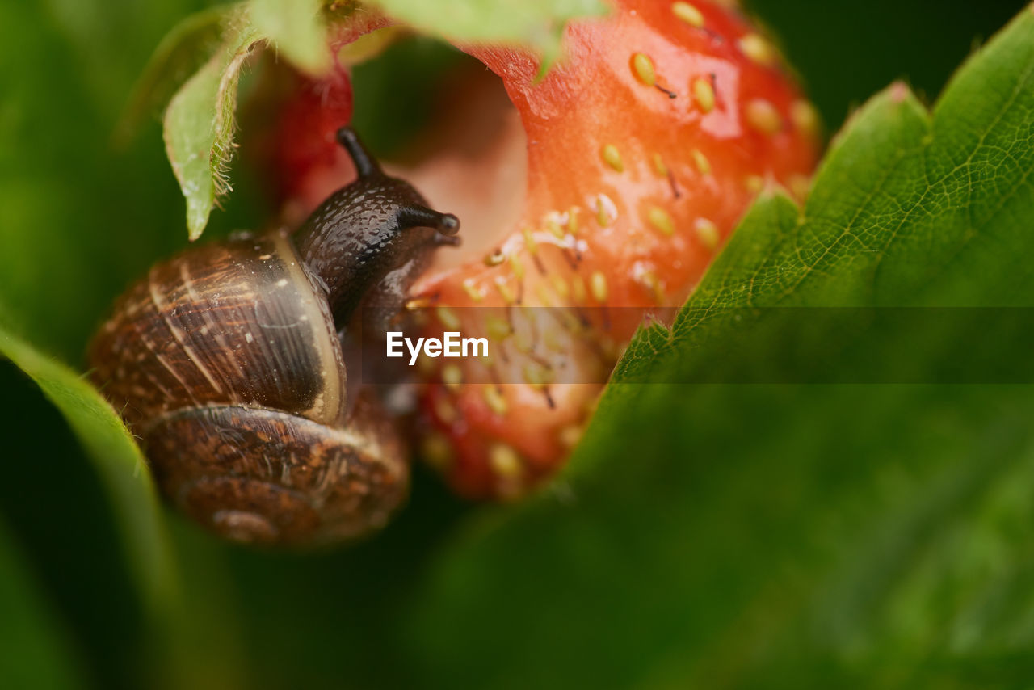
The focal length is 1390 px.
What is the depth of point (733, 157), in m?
0.087
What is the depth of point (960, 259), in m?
0.085
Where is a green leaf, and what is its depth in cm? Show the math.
Position in the image: (208, 128)
Endpoints: (191, 239), (241, 19)
Apparent size = √((241 - 191)² + (239 - 19)²) = 226 px
Real size ≈ 1.2 cm
Distance from the camera = focal length × real size / apparent size = 1390 × 1.2 / 226 = 7.4 cm
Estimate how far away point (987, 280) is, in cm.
8.6
